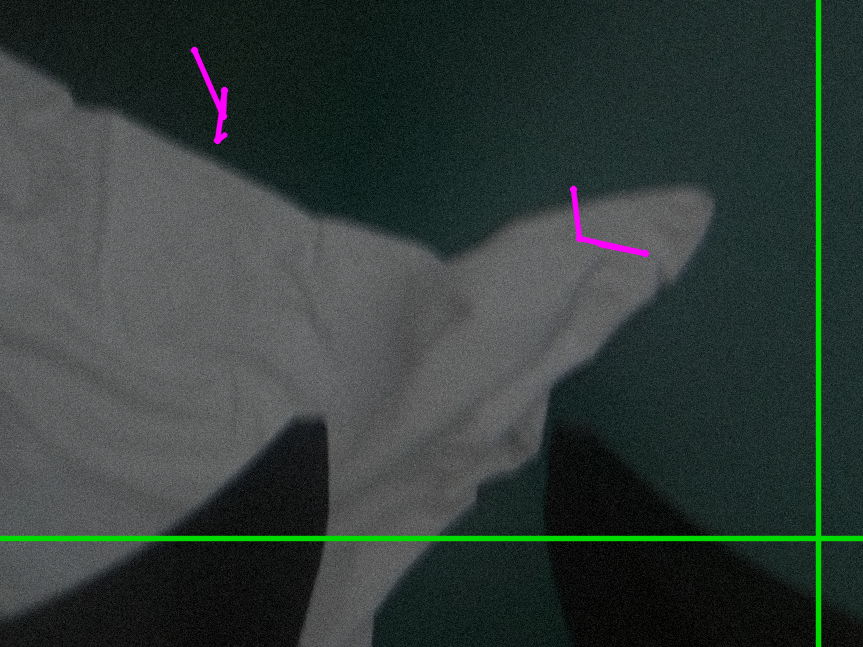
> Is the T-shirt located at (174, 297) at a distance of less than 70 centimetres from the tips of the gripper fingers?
yes
